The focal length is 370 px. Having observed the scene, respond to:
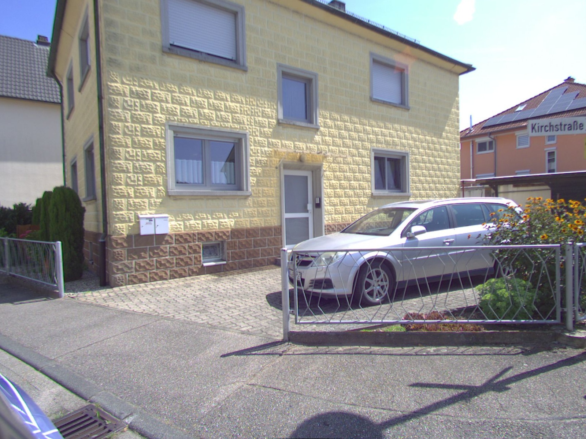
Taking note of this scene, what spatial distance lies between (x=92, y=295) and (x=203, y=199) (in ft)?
10.6

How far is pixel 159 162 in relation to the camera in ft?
24.8

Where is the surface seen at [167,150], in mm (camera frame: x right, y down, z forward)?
(-2573, -1391, 7641)

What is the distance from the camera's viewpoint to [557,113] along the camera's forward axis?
3.18 metres

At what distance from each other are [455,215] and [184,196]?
17.5ft

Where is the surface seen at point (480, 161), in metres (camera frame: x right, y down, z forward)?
(15.17, -4.54, 28.85)

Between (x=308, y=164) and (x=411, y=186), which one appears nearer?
(x=308, y=164)

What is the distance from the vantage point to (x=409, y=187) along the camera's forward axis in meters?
12.2

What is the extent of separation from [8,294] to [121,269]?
7.55 ft

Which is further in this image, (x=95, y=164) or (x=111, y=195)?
(x=95, y=164)

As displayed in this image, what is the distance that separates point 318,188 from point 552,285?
258 inches

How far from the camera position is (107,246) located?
283 inches

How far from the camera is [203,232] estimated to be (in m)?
8.03

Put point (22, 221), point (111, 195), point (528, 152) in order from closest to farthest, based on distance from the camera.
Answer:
point (111, 195), point (22, 221), point (528, 152)

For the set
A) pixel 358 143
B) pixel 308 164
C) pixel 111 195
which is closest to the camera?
pixel 111 195

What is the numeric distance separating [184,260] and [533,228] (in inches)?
248

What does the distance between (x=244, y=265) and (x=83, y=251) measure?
3.56 meters

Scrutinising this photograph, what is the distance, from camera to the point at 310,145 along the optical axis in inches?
384

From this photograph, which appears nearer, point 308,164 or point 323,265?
point 323,265

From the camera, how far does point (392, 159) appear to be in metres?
12.2

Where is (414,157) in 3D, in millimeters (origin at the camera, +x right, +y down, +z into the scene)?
(4168, -2075, 12378)

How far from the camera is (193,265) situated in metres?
7.93

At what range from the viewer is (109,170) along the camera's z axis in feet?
23.2
